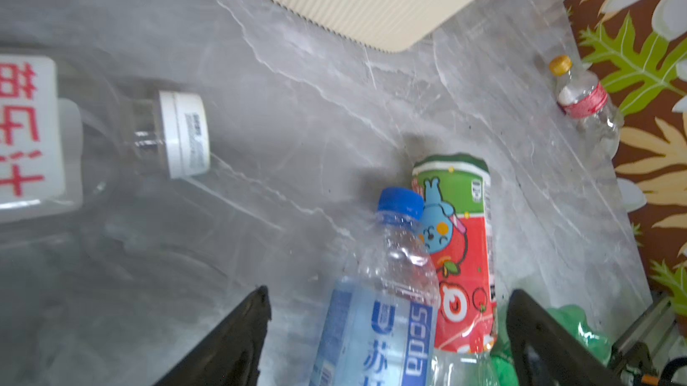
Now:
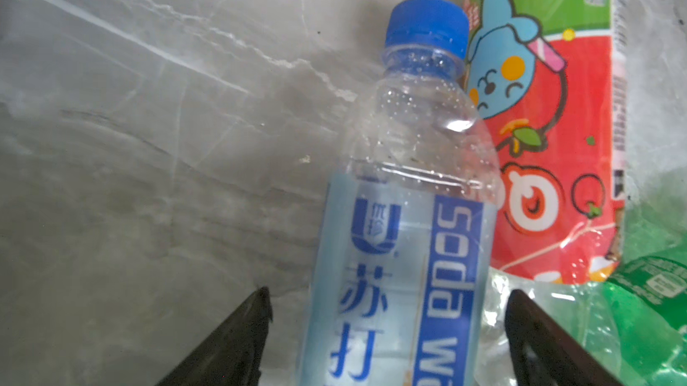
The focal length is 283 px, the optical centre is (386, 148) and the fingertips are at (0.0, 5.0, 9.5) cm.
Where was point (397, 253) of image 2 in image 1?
[392, 334]
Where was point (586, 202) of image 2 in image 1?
[479, 303]
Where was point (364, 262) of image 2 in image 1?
[377, 339]
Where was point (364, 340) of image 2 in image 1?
out of view
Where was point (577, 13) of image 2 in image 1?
[470, 205]
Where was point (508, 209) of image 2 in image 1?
[442, 309]
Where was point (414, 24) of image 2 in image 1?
[396, 203]
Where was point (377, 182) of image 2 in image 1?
[384, 292]
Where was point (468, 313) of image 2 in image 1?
[425, 373]
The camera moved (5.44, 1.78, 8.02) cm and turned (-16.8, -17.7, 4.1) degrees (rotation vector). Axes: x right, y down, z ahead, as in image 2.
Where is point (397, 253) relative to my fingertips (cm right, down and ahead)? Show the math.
Match in image 1: (392, 334)
Lens distortion: small
With the camera's turn undone = (392, 334) rotated by (16.8, 17.7, -4.1) degrees = (486, 235)
Disparity in x = 486 − 397 = 89 px
Pixels from centre = 486 − 386 = 100 px
Depth = (focal length × move right − pixels from centre × move ahead) / disparity = (283 × 5.44 − 100 × 8.02) / 89 = (1539.52 − 802) / 89 = 737.52 / 89 = 8.3 cm
Right of the camera ≈ 0.3 cm
Down from the camera ≈ 2.9 cm
Offset = (right, down, depth) − fingertips = (0.3, 2.9, 8.3) − (0.0, 5.0, 9.5) = (0.3, -2.1, -1.2) cm
If I closed now, would that point be between the fingertips? no
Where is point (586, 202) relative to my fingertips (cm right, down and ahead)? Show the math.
Match in image 1: (479, 303)
Lens distortion: small, but non-square pixels can throw off triangulation
Estimated depth ≈ 9.2 cm
Right of the camera = (x − centre x) × depth / focal length = (586 − 386) × 9.2 / 283 = 6.5 cm
Down from the camera = (y − centre y) × depth / focal length = (202 − 148) × 9.2 / 283 = 1.8 cm
Offset = (right, down, depth) − fingertips = (6.5, 1.8, 9.2) − (0.0, 5.0, 9.5) = (6.5, -3.2, -0.3) cm
If I closed now, would that point be between the fingertips? no
